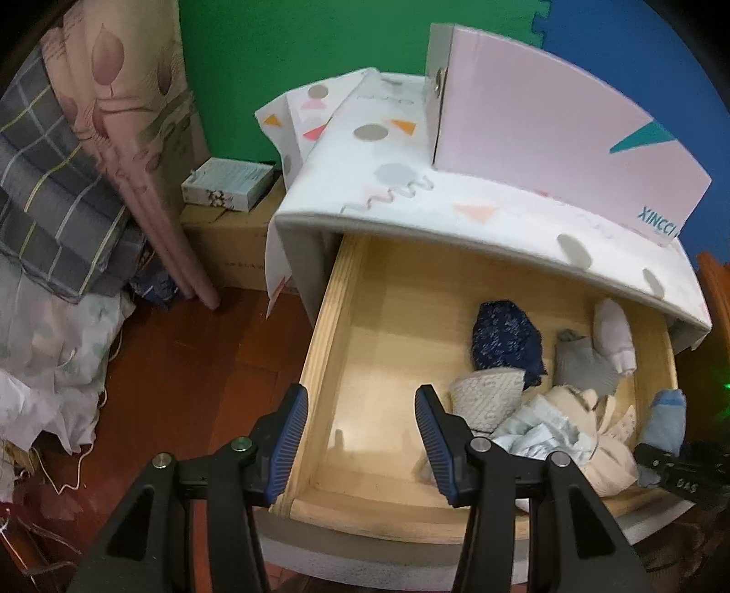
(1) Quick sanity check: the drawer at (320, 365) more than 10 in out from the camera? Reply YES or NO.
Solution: NO
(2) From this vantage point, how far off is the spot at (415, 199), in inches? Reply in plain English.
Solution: The camera sees the spot at (415, 199) at a depth of 6.6 in.
